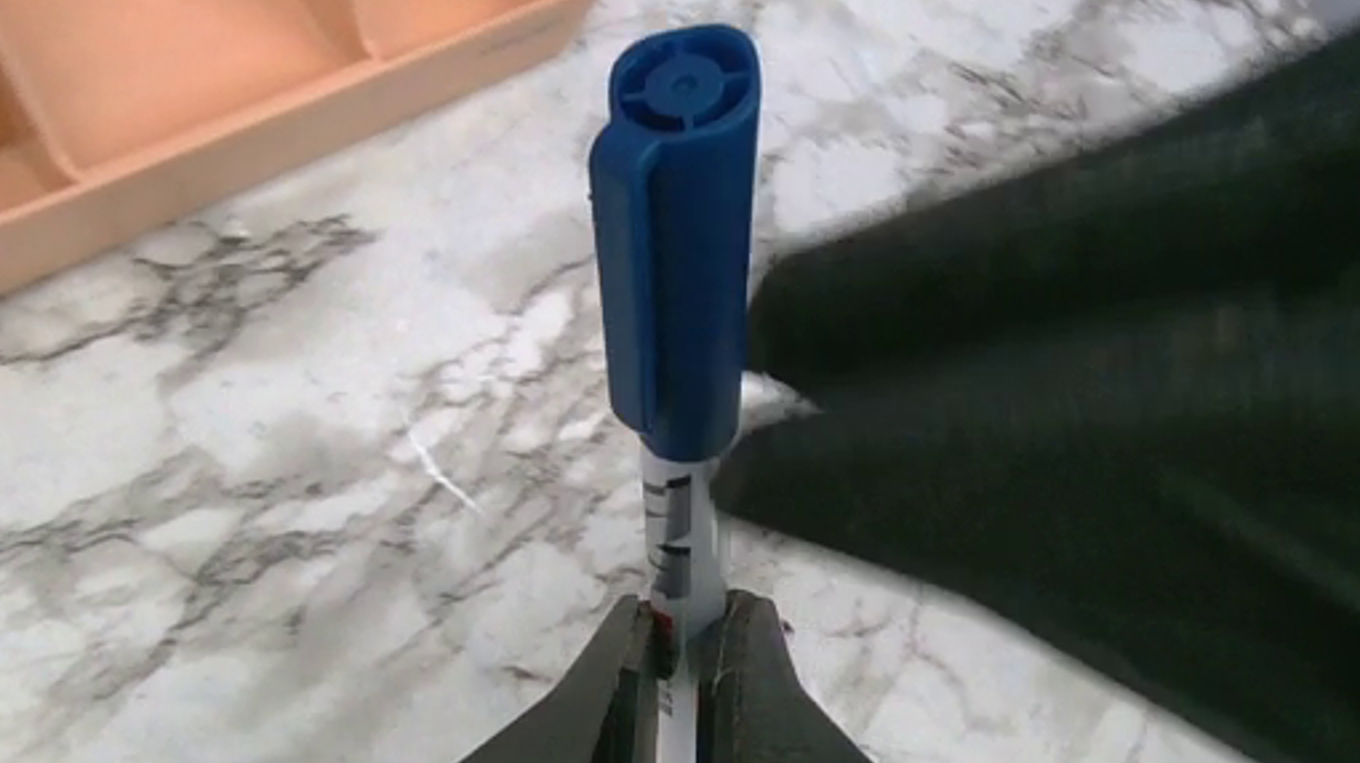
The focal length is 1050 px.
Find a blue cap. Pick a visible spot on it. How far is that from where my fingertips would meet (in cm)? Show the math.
Where the fingertips would meet: at (689, 622), depth ≈ 14.9 cm
Blue cap: at (673, 150), depth ≈ 7.5 cm
Ahead = object depth − fingertip depth = 7.5 − 14.9 = -7.4 cm
Right of the fingertips ≈ 0.2 cm
Down from the fingertips ≈ -4.3 cm
Straight-line distance = √(ahead² + right² + down²) = √((-7.4)² + 0.2² + (-4.3)²) = 8.6 cm
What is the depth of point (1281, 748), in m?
0.105
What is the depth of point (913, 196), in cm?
41.2
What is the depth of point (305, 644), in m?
0.277
